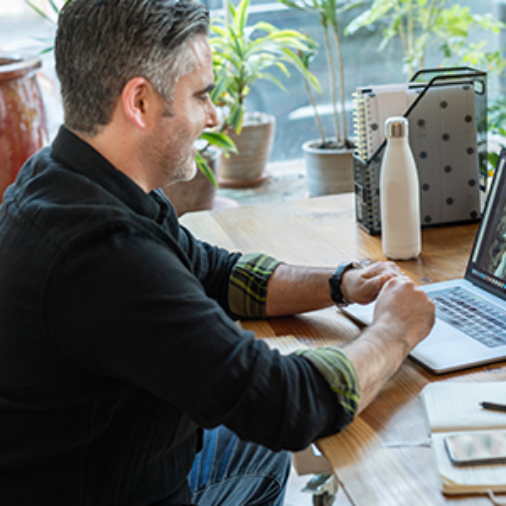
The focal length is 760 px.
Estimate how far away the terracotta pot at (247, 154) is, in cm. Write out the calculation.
Edges: (253, 111), (241, 188)
True span ≈ 36.8 cm
Apparent span = sqrt((253 - 241)^2 + (188 - 111)^2) = 78 px
Depth = focal length * true span / apparent span = 760 * 36.8 / 78 = 358.6 cm
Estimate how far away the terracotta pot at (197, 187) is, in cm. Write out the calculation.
Edges: (169, 199), (219, 152)
True span ≈ 27.4 cm
Apparent span = sqrt((219 - 169)^2 + (199 - 152)^2) = 69 px
Depth = focal length * true span / apparent span = 760 * 27.4 / 69 = 301.8 cm
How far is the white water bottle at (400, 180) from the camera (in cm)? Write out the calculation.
Edges: (396, 117), (402, 260)
True span ≈ 28.0 cm
Apparent span = sqrt((402 - 396)^2 + (260 - 117)^2) = 143 px
Depth = focal length * true span / apparent span = 760 * 28.0 / 143 = 148.8 cm
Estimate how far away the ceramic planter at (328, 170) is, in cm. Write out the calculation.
Edges: (328, 138), (328, 194)
True span ≈ 25.4 cm
Apparent span = 194 - 138 = 56 px
Depth = focal length * true span / apparent span = 760 * 25.4 / 56 = 344.7 cm
